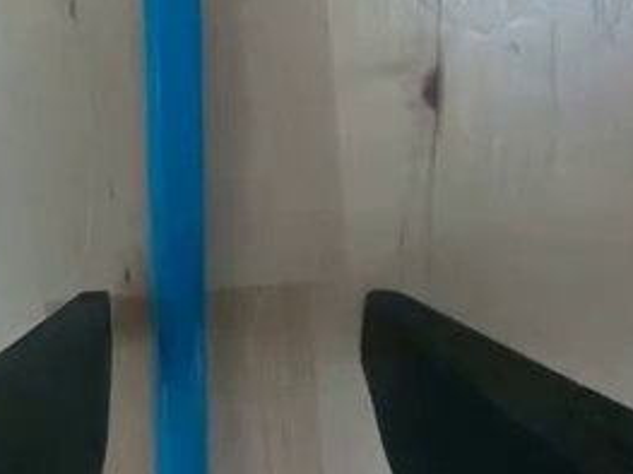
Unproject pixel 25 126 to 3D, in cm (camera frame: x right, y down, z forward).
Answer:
(-3.4, -1.3, 8.8)

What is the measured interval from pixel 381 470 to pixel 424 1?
5.7 cm

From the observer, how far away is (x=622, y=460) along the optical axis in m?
0.067

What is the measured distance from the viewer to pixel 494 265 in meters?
0.097

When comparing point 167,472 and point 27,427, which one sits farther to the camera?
point 167,472

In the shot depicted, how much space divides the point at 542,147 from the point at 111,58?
0.164ft

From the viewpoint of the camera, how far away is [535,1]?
0.294 feet

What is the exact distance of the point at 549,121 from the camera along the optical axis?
9.3cm

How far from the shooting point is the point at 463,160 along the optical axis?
9.4 cm

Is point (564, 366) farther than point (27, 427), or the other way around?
point (564, 366)

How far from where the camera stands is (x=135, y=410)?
0.099 metres

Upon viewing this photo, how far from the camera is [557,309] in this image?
100mm

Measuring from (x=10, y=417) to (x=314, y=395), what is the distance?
0.141ft

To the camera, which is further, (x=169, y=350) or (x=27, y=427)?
(x=169, y=350)

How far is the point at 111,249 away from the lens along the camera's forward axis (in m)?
0.093

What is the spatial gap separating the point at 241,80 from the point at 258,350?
33mm

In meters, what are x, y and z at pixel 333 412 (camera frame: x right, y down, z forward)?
(0.002, 0.022, 0.101)
